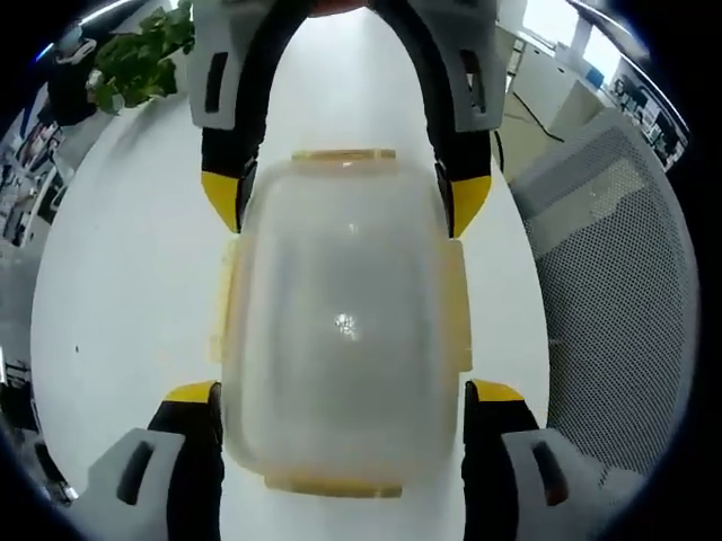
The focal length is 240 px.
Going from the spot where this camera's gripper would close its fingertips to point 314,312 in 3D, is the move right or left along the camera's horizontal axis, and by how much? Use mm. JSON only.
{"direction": "left", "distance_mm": 24}

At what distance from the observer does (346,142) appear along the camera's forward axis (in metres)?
0.23

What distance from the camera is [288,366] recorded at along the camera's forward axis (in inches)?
6.01

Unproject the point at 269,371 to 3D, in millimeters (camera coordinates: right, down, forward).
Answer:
(-59, 70, 152)

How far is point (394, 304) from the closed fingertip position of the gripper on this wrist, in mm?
59

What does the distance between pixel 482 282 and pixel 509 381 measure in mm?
88

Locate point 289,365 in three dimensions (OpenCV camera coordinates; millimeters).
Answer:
(-44, 64, 153)

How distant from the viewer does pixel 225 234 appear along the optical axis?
199 mm

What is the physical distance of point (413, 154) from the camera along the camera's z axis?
224mm

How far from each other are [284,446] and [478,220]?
249 mm

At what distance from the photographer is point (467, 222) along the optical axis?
123 millimetres

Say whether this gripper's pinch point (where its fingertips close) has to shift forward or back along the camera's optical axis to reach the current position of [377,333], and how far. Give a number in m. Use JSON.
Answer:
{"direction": "forward", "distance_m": 0.035}

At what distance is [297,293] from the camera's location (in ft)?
0.55

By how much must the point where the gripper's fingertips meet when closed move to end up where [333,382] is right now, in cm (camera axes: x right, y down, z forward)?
(-1.0, 2.4, 2.5)

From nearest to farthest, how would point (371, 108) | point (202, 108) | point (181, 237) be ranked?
point (202, 108) → point (181, 237) → point (371, 108)

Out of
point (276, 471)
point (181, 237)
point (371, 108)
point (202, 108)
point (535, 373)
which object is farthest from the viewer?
point (371, 108)

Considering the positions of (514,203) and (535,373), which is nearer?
(535,373)

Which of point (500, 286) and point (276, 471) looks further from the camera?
point (500, 286)

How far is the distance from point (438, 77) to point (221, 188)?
0.12 m

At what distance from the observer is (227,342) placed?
0.16 meters

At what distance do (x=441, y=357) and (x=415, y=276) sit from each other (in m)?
0.06

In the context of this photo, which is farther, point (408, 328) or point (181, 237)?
point (181, 237)

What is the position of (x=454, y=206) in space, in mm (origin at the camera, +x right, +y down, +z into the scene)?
(54, -35, 117)

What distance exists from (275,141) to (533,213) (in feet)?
1.01

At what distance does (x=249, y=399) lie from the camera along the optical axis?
0.14 meters

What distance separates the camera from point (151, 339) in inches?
6.59

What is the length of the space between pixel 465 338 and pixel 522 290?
0.08 meters
